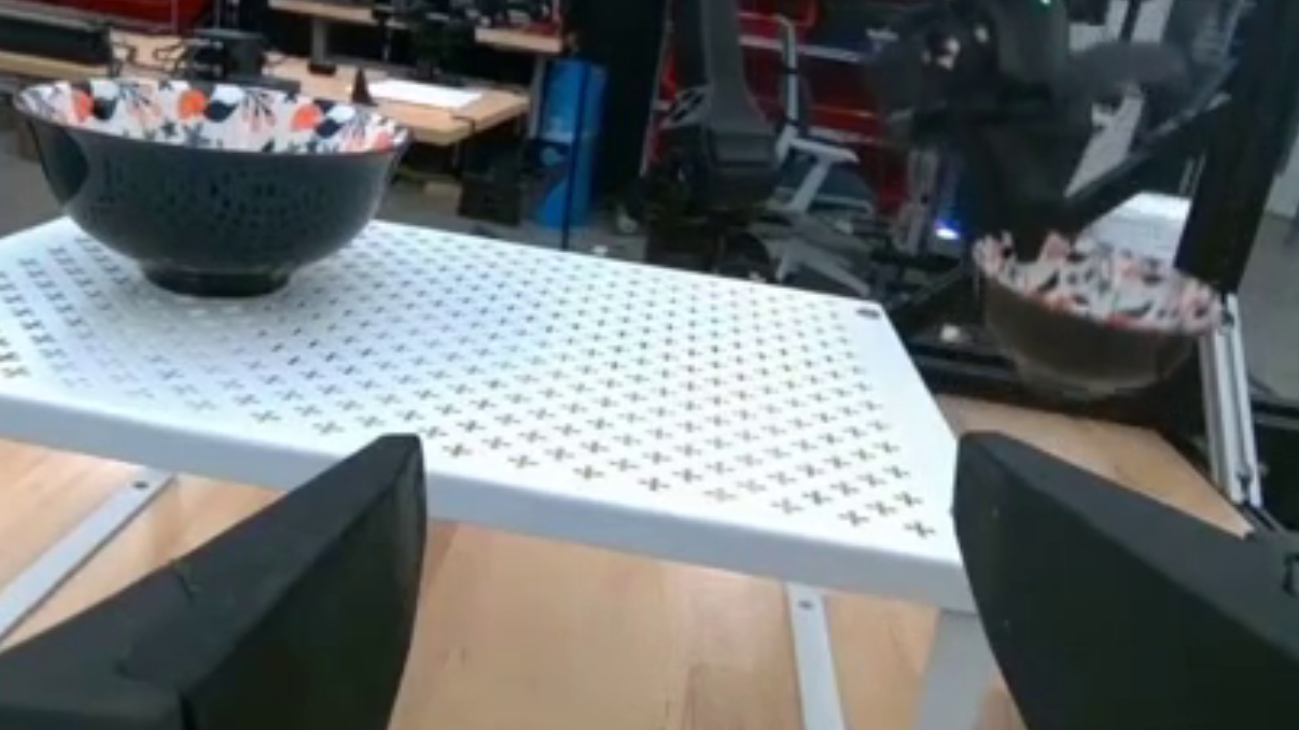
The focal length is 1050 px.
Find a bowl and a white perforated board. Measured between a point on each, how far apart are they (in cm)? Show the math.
Bowl: pixel (221, 179), depth ≈ 29.1 cm
White perforated board: pixel (686, 415), depth ≈ 29.2 cm
Difference across the image ≈ 14.5 cm
Depth difference = 29.2 − 29.1 = 0.1 cm
Total distance = √(difference across the image² + depth difference²) = √(14.5² + 0.1²) = 14.5 cm
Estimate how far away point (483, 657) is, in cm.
39.3
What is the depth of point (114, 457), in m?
0.246
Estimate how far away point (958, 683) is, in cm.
24.6
